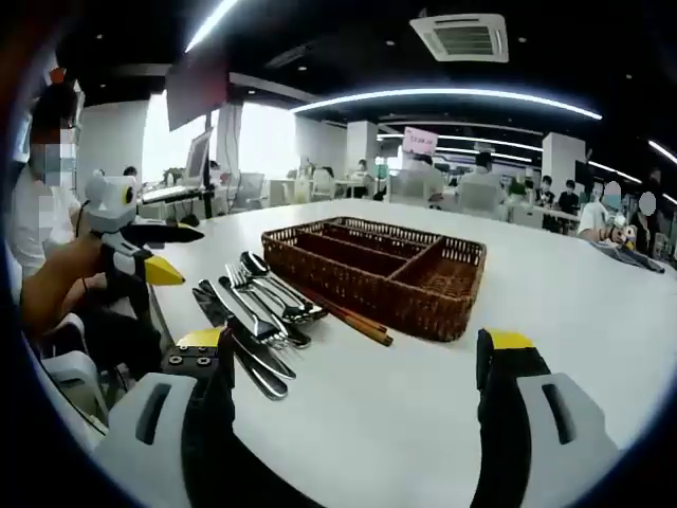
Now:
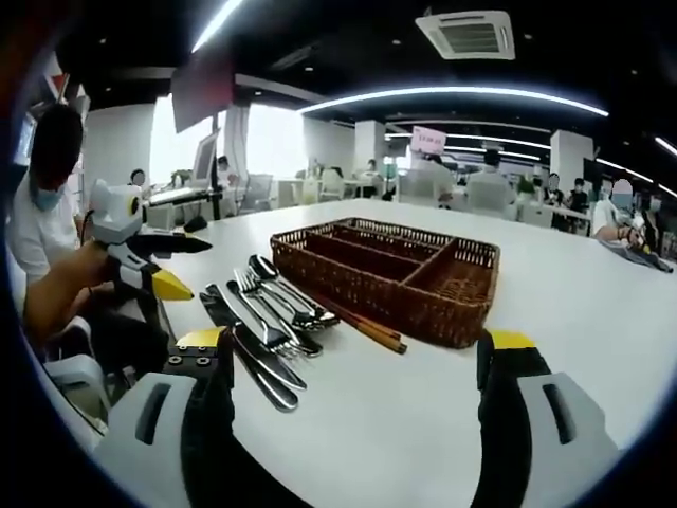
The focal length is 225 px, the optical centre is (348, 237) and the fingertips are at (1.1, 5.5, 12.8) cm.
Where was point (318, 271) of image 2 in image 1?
[308, 267]
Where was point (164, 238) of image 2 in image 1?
[157, 228]
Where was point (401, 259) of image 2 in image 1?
[389, 256]
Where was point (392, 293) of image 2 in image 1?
[379, 288]
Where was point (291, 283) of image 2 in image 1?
[281, 279]
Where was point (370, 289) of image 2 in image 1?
[358, 284]
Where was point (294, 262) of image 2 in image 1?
[284, 259]
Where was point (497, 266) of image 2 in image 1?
[483, 263]
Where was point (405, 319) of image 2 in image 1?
[391, 313]
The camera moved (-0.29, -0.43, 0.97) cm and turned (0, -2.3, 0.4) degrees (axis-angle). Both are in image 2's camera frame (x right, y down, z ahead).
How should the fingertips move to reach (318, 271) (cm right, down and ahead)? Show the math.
Match in image 1: (308, 267)
Lens distortion: small
Corrected for the turn = (308, 267) rotated by (0, 2.3, -0.4) degrees = (317, 267)
Parallax in y = 267 - 271 = -4 px, too small to triangulate
Estimated depth ≈ 30.1 cm
Right of the camera = (x - centre x) · depth / focal length = (318 - 348) · 30.1 / 225 = -4.0 cm
Down from the camera = (y - centre y) · depth / focal length = (271 - 237) · 30.1 / 225 = 4.5 cm
Offset = (right, down, depth) - fingertips = (-4.0, 4.5, 30.1) - (1.1, 5.5, 12.8) = (-5.1, -1.0, 17.3) cm
Between the fingers? no
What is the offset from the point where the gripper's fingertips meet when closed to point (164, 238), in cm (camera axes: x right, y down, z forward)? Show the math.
Match in image 1: (157, 228)
Lens distortion: too large to triangulate
Estimated depth ≈ 17.8 cm
Right of the camera ≈ -19.4 cm
Down from the camera ≈ 0.2 cm
Offset = (right, down, depth) - fingertips = (-19.4, 0.2, 17.8) - (1.1, 5.5, 12.8) = (-20.5, -5.3, 5.0) cm
Between the fingers? no
